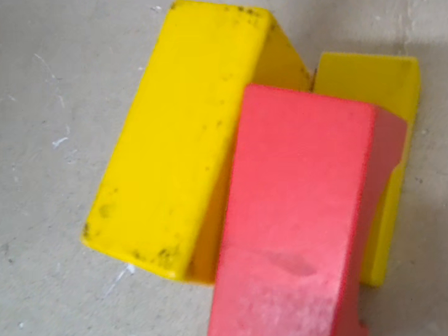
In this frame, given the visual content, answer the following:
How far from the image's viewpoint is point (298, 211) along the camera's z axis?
80mm

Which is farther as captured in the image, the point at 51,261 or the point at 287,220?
the point at 51,261

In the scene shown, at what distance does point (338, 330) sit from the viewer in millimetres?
78

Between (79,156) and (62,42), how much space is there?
0.053 m

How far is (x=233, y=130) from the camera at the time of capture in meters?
0.089

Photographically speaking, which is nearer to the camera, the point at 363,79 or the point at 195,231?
the point at 195,231

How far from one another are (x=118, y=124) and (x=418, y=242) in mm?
118

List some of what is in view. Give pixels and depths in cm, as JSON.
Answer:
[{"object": "red block", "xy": [289, 237], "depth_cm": 8.1}]

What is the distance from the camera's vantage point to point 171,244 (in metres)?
0.088

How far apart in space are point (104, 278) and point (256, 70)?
0.311 ft

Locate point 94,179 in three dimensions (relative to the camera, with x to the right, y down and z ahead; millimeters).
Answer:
(-44, 5, 170)

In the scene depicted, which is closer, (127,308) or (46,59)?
(127,308)

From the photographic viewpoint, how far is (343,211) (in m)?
0.075

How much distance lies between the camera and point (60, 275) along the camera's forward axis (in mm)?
165

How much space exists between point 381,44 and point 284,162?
2.67 inches

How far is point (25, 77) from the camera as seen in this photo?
20.8 cm

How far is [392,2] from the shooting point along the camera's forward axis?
0.419 ft

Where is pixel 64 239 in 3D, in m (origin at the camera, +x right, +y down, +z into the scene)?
(-0.054, 0.025, 0.169)
